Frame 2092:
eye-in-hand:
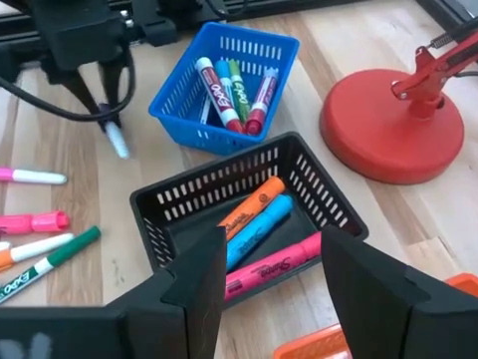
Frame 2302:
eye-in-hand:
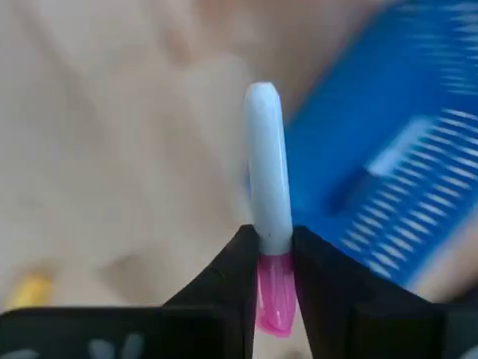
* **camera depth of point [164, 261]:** 196 millimetres.
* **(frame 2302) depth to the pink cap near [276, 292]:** 99 millimetres.
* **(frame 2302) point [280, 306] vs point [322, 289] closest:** Point [322, 289].
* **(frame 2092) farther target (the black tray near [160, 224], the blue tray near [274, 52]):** The blue tray.
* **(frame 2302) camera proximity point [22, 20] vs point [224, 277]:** Point [224, 277].
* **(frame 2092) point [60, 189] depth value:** 323 millimetres.
